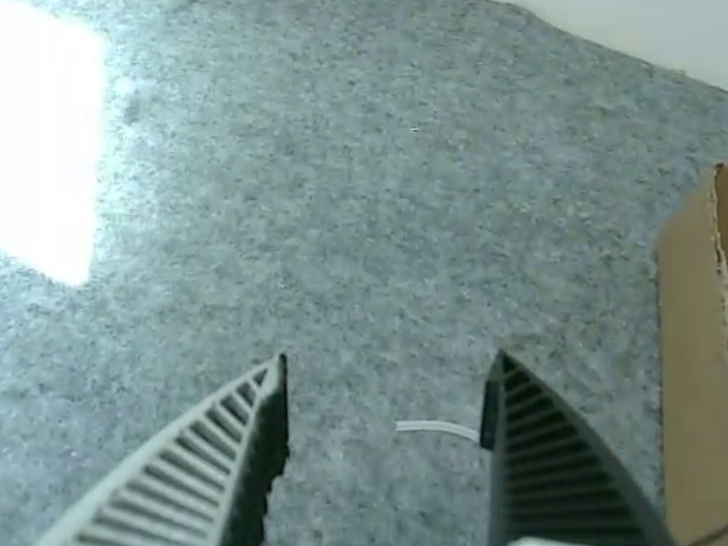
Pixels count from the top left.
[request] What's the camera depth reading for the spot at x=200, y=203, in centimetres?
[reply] It's roughly 34.9 cm from the lens.
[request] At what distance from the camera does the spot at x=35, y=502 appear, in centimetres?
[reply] Approximately 25.2 cm.
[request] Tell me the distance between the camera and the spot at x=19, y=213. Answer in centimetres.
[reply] Somewhere near 32.9 cm.
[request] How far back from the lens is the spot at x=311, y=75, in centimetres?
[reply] 41.8 cm or so.
